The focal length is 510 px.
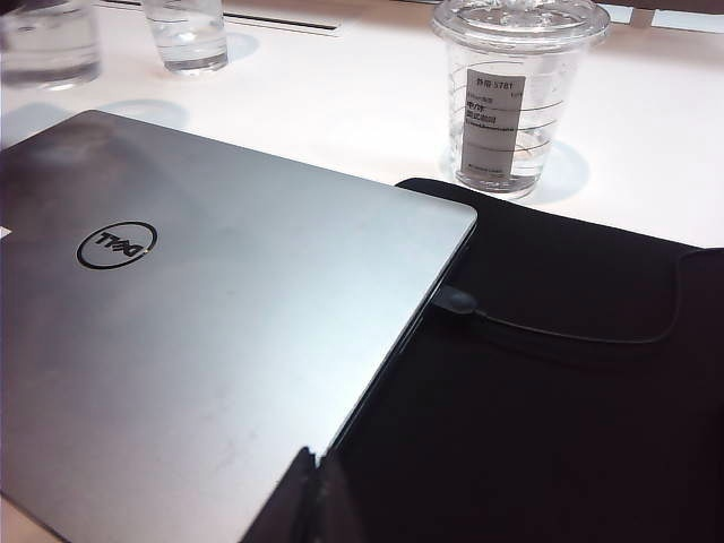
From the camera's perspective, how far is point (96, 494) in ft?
0.568

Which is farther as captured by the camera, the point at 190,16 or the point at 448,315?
the point at 190,16

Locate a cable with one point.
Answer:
(566, 335)

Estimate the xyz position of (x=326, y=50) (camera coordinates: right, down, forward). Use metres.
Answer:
(-0.045, -0.234, 0.551)

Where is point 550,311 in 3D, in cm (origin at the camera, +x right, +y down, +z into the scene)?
(8.9, 2.0, 25.1)

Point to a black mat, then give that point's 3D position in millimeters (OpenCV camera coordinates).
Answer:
(543, 375), at (76, 46, 224)

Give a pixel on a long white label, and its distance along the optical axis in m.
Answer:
[497, 113], 0.290 m

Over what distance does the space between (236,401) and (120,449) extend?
4.3 centimetres

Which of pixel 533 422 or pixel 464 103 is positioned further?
pixel 464 103

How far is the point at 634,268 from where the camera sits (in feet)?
0.897

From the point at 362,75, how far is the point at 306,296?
1.085 ft

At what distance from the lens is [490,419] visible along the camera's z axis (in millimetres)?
208

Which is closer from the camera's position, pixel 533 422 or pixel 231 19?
pixel 533 422

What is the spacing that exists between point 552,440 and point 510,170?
0.174m

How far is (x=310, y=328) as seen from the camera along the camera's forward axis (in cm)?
22.5

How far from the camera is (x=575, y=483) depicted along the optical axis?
0.617 ft

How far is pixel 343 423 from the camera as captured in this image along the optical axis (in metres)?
0.191

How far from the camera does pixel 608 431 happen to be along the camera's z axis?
203mm

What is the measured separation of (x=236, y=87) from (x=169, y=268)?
28.4cm

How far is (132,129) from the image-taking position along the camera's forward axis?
14.72 inches
